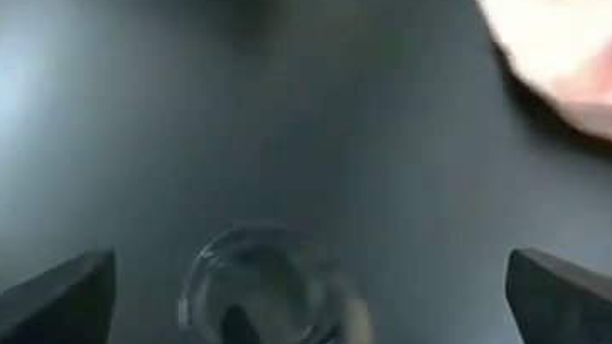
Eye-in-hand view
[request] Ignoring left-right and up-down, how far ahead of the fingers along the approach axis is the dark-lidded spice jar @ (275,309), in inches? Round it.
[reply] About 1 in, forward only.
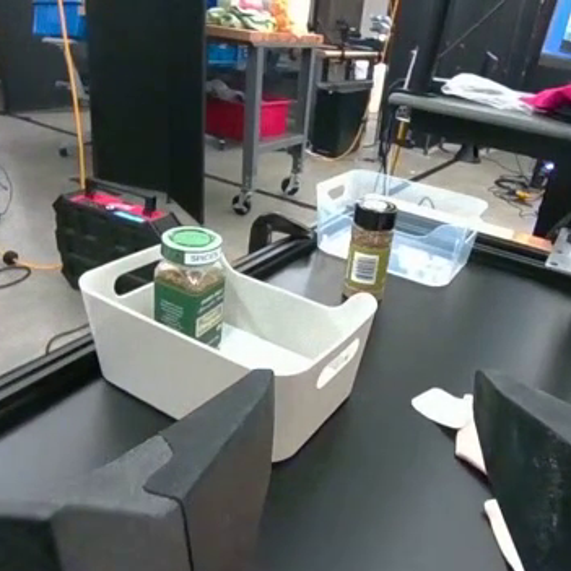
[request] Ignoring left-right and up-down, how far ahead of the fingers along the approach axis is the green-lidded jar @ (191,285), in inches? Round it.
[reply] About 11 in, forward only.
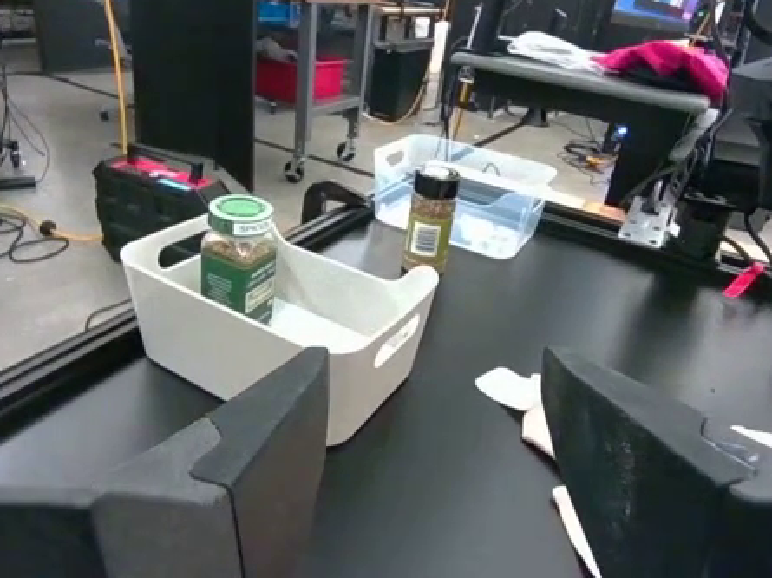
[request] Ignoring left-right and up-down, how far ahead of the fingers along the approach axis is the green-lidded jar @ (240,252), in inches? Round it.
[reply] About 11 in, forward only.
